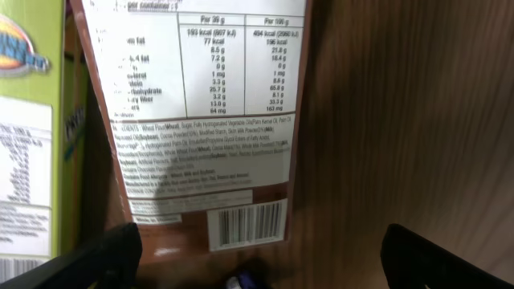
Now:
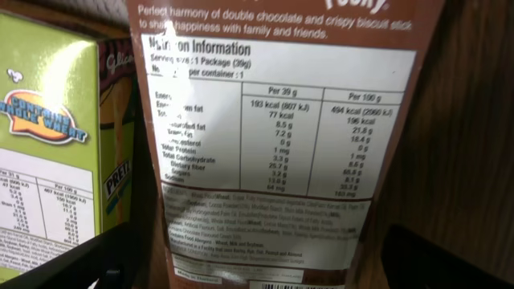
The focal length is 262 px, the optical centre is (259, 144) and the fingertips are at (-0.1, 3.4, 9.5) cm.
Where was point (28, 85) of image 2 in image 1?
out of view
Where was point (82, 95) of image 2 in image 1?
[43, 13]
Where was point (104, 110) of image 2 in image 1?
[68, 36]
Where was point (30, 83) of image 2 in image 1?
out of view
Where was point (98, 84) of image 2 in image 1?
[63, 4]
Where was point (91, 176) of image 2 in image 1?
[50, 112]
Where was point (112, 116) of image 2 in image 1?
[73, 47]
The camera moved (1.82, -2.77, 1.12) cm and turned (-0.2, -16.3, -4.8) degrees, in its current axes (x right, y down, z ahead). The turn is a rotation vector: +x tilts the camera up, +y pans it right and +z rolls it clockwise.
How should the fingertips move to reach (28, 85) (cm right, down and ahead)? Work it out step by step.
Match in image 1: out of view, so can't triangulate
Depth ≈ 7.8 cm
Right of the camera = (x − centre x) × depth ÷ focal length = (28 − 259) × 7.8 ÷ 262 = -6.9 cm
Down from the camera = (y − centre y) × depth ÷ focal length = (85 − 144) × 7.8 ÷ 262 = -1.8 cm
From the fingertips = (right, down, depth) − fingertips = (-6.9, -1.8, 7.8) − (-0.1, 3.4, 9.5) = (-6.8, -5.2, -1.7) cm
Between the fingers? no
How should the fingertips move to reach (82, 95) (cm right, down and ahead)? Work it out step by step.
Match in image 1: (43, 13)
Lens distortion: small
Corrected for the turn = (43, 13) rotated by (0.2, 16.3, 4.8) degrees = (156, 20)
Shift in y = 20 − 95 = -75 px
Pixels from centre = 20 − 144 = -124 px
Depth = (focal length × move down − pixels from centre × move ahead) ÷ shift = (262 × (-2.77) − (-124) × 1.12) ÷ (-75) = (-725.74 − (-138.88)) ÷ (-75) = -586.86 ÷ (-75) = 7.8 cm
Right of the camera = (x − centre x) × depth ÷ focal length = (82 − 259) × 7.8 ÷ 262 = -5.3 cm
Down from the camera = (y − centre y) × depth ÷ focal length = (95 − 144) × 7.8 ÷ 262 = -1.5 cm
From the fingertips = (right, down, depth) − fingertips = (-5.3, -1.5, 7.8) − (-0.1, 3.4, 9.5) = (-5.2, -4.9, -1.7) cm
Between the fingers? no
